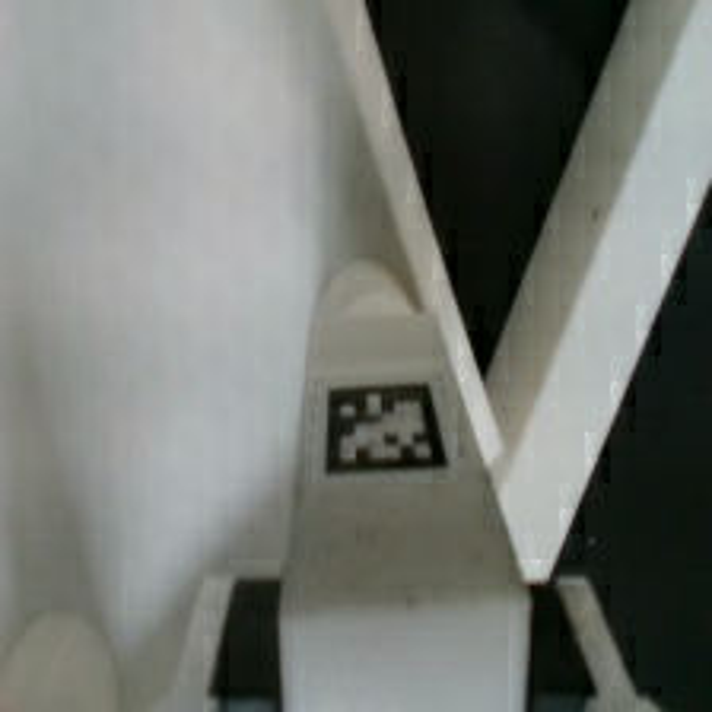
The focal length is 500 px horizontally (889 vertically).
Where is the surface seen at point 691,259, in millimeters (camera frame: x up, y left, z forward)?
(17, -107, 164)

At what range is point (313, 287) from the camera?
151 millimetres

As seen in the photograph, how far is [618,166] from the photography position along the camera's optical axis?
0.432ft

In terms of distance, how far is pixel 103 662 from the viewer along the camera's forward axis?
16.1 cm

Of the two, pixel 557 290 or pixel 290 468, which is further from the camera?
pixel 290 468

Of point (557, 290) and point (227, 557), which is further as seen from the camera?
point (227, 557)

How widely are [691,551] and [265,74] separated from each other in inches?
6.82

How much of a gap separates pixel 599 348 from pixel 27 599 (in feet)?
0.579

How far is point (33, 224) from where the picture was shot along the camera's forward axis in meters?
0.142

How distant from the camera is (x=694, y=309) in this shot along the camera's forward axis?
6.56 inches

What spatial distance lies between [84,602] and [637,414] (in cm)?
18.5

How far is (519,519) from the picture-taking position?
0.139 metres

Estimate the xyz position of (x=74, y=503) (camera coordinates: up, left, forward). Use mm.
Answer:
(-27, 88, 156)

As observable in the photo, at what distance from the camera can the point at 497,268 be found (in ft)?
0.518

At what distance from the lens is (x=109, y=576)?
6.32 inches

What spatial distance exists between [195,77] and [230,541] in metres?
0.081

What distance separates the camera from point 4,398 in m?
0.149

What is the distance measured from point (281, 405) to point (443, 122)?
6.9 centimetres

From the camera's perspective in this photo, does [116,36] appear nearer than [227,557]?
Yes

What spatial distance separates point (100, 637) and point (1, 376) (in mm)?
55

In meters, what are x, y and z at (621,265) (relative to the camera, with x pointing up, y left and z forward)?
(0.012, -0.067, 0.130)
